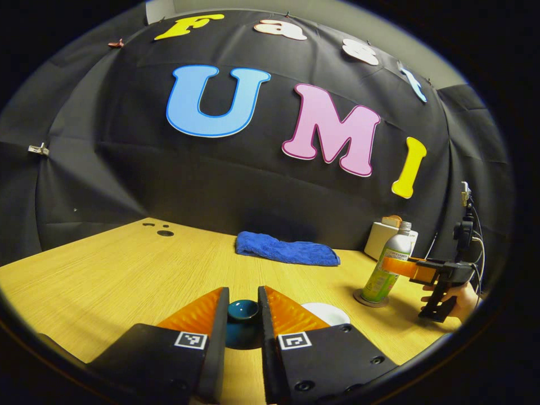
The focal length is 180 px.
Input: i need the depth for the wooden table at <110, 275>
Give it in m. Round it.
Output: 0.19
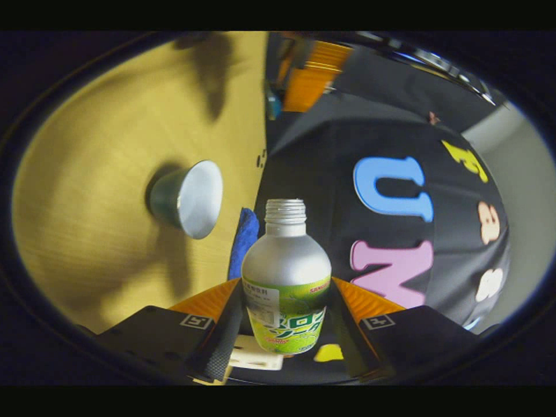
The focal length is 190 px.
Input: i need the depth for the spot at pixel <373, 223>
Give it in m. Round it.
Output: 0.54
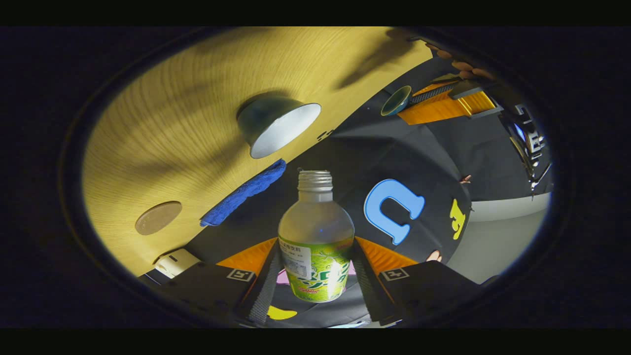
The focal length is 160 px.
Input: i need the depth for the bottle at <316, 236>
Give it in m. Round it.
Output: 0.10
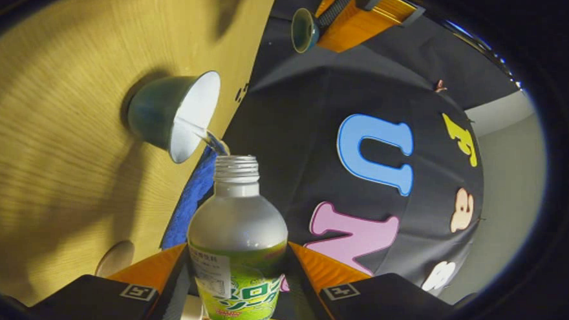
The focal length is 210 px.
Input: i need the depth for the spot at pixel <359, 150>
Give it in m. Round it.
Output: 0.58
